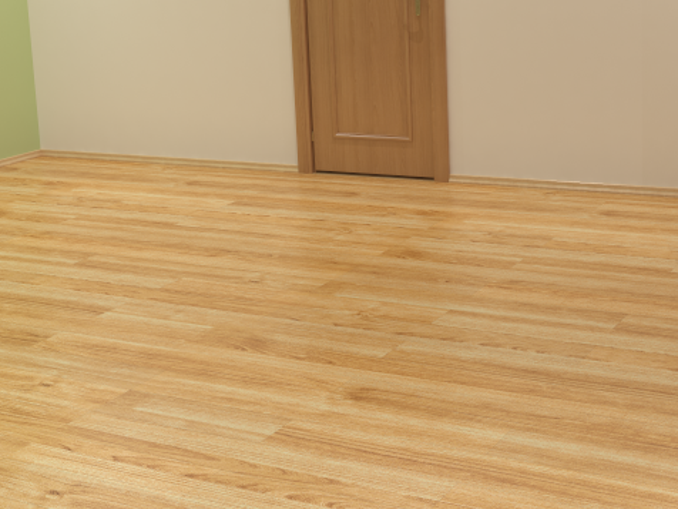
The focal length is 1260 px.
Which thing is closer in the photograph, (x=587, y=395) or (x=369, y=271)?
(x=587, y=395)

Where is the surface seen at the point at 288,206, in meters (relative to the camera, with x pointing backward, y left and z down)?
(-7.05, 0.28, -0.27)

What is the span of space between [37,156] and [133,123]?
89 cm

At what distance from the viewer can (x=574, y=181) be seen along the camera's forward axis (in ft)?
23.3

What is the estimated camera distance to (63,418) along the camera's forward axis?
414 centimetres

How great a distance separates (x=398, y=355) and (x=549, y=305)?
0.81m

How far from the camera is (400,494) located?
11.6 feet

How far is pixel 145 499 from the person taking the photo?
3.54m

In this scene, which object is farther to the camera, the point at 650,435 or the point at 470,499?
the point at 650,435

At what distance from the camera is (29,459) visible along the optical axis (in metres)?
3.84

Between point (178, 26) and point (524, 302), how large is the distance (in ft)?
12.7

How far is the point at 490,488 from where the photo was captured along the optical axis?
139 inches

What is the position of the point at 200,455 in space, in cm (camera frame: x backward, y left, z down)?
(-382, 42, 60)

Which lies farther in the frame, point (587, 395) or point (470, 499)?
point (587, 395)

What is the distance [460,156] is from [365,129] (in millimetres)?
642

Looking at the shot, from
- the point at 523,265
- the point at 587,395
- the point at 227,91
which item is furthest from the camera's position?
the point at 227,91

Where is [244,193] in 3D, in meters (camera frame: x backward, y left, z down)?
(-7.43, 0.56, -0.36)

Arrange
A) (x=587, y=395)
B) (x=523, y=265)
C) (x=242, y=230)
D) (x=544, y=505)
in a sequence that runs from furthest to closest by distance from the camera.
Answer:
1. (x=242, y=230)
2. (x=523, y=265)
3. (x=587, y=395)
4. (x=544, y=505)

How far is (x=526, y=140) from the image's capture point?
717 cm

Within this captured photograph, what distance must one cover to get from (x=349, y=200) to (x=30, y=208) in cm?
186

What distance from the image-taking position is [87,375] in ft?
14.8

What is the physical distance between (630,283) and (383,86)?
8.64 ft

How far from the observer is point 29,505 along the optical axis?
3.54m
